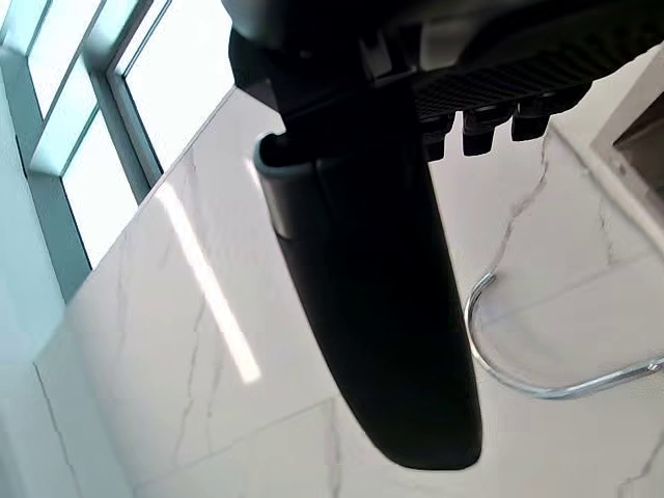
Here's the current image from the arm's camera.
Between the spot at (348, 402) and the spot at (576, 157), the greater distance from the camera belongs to the spot at (576, 157).
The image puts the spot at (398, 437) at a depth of 67 millimeters.
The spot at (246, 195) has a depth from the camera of 751 millimeters.
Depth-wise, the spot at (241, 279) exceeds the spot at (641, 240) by 352 millimeters.
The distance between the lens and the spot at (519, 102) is 116 millimeters.
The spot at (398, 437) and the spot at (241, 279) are 733 millimeters apart.
